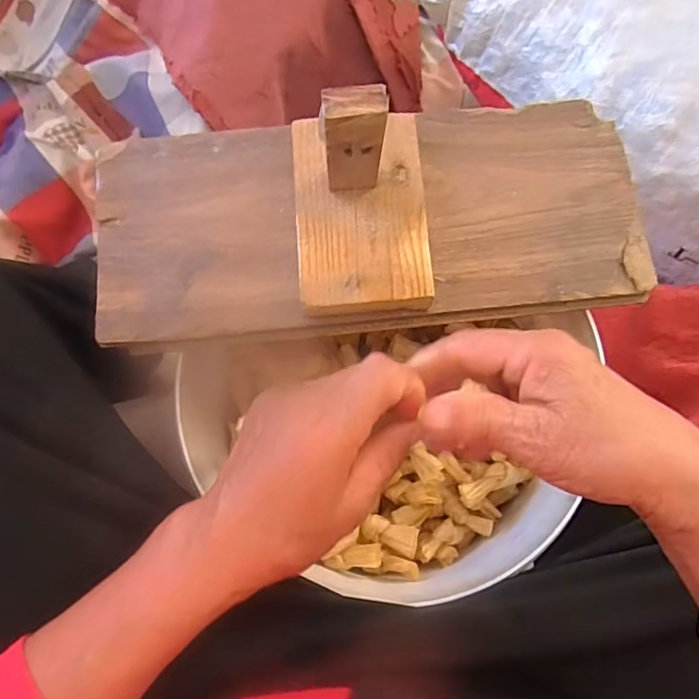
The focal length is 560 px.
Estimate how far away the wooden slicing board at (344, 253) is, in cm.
35.2
